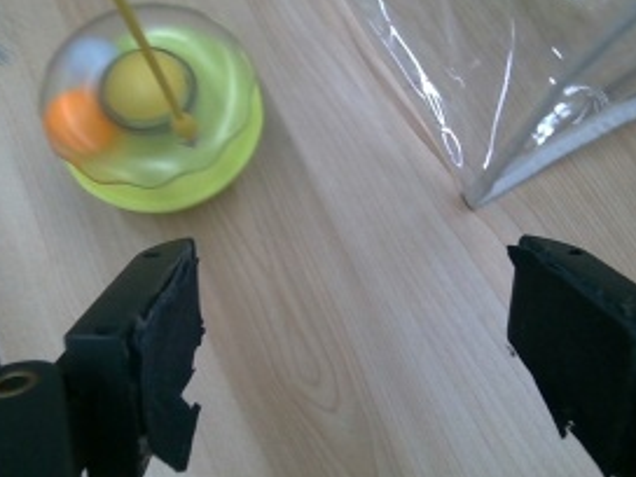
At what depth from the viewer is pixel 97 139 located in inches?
7.40

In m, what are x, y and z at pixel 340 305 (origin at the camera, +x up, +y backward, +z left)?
(-0.032, -0.242, -0.011)

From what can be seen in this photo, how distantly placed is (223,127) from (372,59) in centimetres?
12.6

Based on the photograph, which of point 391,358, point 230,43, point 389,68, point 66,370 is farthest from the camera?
point 389,68

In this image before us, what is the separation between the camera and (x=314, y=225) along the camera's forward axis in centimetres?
25.1

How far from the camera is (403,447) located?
0.23 metres

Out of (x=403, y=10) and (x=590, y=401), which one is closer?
(x=590, y=401)

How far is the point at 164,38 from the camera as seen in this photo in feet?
0.66

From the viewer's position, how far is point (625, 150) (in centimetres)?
29.0

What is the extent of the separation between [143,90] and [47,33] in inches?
4.42

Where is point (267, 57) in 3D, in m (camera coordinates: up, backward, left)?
(0.099, -0.275, 0.027)

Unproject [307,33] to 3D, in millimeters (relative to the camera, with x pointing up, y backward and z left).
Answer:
(114, -282, 6)

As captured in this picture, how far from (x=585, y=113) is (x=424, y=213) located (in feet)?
0.39

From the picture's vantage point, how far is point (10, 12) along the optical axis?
0.26 metres

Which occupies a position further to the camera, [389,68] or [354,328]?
[389,68]

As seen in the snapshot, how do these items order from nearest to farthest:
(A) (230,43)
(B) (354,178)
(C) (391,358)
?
(A) (230,43) < (C) (391,358) < (B) (354,178)

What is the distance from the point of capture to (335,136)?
26.7 cm

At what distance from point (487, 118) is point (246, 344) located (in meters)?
0.18

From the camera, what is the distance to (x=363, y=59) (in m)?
0.28

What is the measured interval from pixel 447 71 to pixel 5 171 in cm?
23.5

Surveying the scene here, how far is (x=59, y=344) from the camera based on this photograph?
21.8 centimetres

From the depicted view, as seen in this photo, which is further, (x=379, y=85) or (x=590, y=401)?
(x=379, y=85)

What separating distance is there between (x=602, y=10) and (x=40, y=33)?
329 mm
